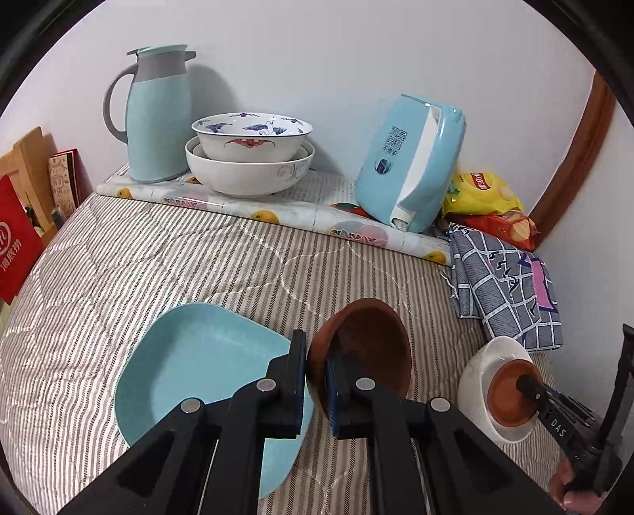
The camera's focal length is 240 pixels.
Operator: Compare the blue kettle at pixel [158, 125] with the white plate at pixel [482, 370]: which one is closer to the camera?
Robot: the white plate
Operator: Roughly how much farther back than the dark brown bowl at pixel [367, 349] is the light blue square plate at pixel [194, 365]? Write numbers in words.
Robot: fifty-two millimetres
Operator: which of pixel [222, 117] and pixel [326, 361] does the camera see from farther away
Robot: pixel [222, 117]
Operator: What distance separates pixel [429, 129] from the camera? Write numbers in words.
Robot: two hundred thirty-three millimetres
